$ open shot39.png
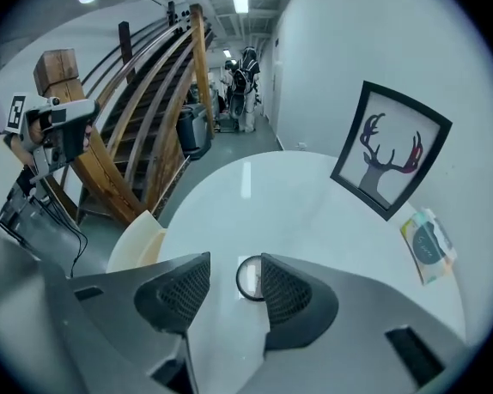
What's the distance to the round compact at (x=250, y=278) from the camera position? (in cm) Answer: 12.7
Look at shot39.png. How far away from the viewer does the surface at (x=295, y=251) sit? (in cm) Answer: 16.2
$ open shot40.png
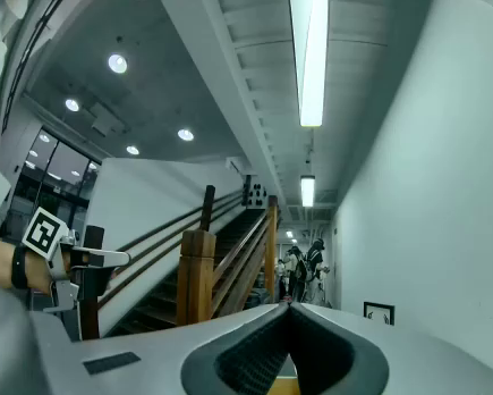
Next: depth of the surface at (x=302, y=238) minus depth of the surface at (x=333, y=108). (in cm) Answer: 263.2
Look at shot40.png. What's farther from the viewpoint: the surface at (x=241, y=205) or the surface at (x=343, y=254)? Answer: surface at (x=241, y=205)
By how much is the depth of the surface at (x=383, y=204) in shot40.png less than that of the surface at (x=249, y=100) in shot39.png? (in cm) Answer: 95.1
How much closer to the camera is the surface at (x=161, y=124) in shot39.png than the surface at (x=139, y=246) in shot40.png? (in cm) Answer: 111.4
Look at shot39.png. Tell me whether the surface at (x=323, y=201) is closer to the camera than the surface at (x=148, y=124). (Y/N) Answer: Y
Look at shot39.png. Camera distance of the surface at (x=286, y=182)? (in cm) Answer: 25.6
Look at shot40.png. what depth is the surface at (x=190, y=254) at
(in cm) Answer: 98.8
